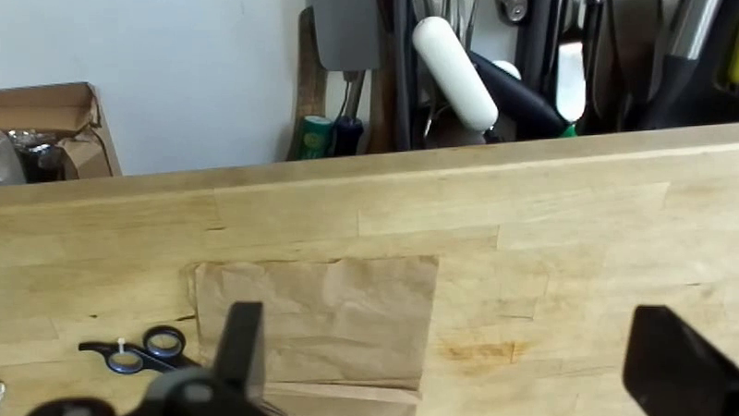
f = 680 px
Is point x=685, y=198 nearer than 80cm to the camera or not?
yes

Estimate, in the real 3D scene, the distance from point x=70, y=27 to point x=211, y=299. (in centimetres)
Estimated: 25.4cm.

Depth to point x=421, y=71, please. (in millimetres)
I'd estimate 543mm.

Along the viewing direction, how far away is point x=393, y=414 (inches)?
It's roughly 21.6in from the lens.

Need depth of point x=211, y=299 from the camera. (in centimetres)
It's 44.9cm away.

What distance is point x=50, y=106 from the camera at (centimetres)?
Its depth is about 54.2cm.

